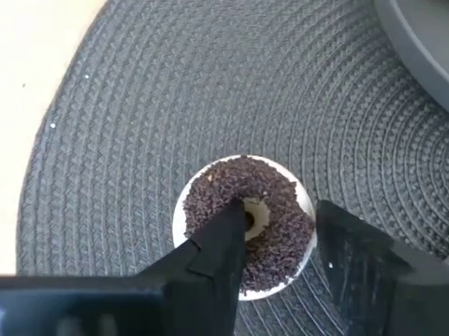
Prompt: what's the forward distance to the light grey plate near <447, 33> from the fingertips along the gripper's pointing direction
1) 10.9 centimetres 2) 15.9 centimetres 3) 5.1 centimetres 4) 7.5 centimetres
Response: 3)

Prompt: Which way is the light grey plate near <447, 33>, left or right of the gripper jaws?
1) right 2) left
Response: 1)

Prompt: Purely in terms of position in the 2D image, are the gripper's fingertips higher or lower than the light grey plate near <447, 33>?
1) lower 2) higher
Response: 1)

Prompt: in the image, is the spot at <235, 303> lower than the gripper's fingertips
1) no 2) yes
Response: 2)

